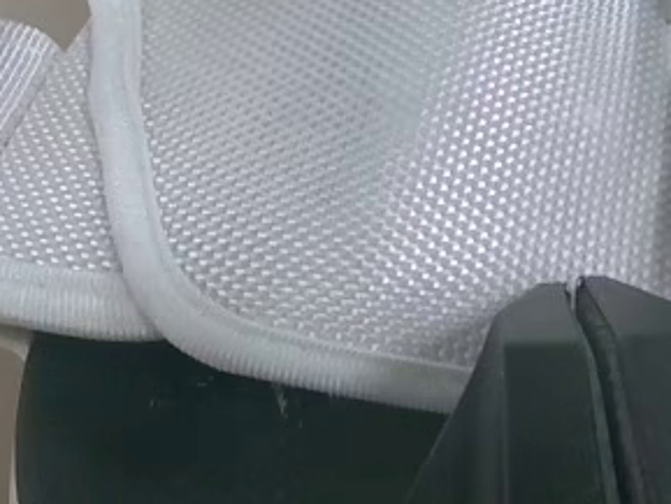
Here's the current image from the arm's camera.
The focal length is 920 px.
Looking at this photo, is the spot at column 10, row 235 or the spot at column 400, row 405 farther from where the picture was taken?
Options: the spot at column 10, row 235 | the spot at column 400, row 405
the spot at column 10, row 235
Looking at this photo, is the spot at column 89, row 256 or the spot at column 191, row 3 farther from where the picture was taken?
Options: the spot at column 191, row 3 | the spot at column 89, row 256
the spot at column 191, row 3
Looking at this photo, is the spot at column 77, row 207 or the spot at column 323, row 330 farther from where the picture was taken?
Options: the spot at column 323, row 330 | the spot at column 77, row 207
the spot at column 77, row 207
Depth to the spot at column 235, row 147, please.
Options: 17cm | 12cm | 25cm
12cm
